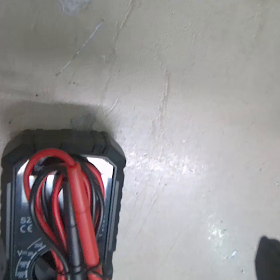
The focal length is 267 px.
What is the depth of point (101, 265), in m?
0.142
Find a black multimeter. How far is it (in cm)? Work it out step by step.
Pixel: (14, 221)
Endpoints: (2, 237), (116, 239)
Size in the image = √((116 - 2)² + (239 - 237)²) = 114 px
Physical size ≈ 6.2 cm
Depth = focal length · physical size / size in the image = 267 · 6.2 / 114 = 14.5 cm
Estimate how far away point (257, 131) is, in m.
0.199
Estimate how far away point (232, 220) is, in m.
0.213
